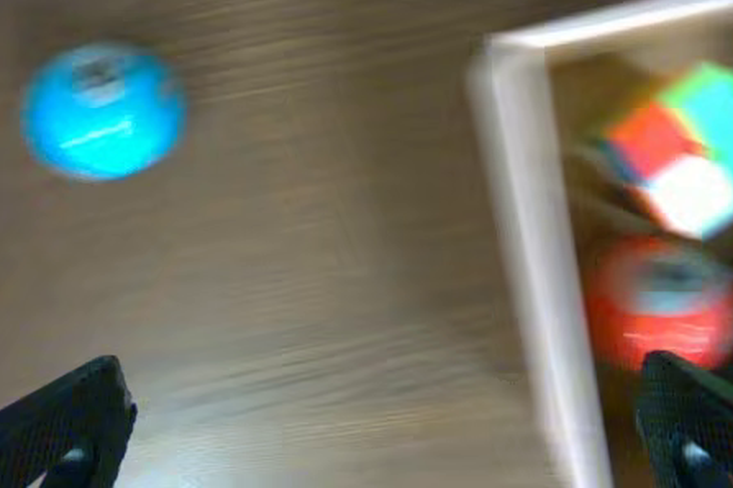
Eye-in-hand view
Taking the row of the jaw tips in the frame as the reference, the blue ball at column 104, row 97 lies above it.
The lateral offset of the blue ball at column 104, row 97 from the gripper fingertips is 12 cm left.
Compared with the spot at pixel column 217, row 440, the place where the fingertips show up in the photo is higher.
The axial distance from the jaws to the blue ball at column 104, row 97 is 15 cm.
